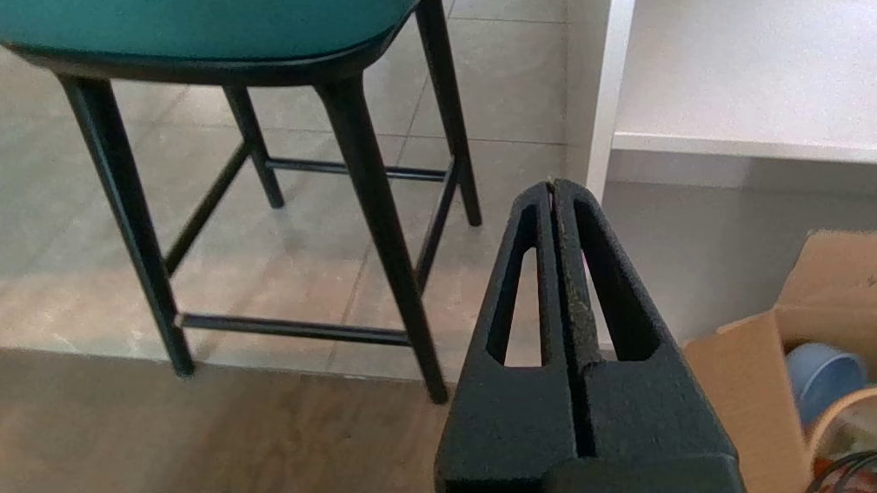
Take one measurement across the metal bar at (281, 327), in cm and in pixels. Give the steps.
Actual size ≈ 32.6 cm
Edges: (180, 319), (408, 338)
Apparent size = √((408 − 180)² + (338 − 319)²) = 229 px
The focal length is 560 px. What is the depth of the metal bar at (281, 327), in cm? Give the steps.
Distance from the camera = focal length × actual size / apparent size = 560 × 32.6 / 229 = 79.7 cm
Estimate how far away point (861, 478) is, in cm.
59.4
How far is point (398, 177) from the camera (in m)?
1.00
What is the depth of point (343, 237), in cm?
106.6
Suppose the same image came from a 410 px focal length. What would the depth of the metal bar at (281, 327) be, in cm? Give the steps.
Distance from the camera = focal length × actual size / apparent size = 410 × 32.6 / 229 = 58.4 cm
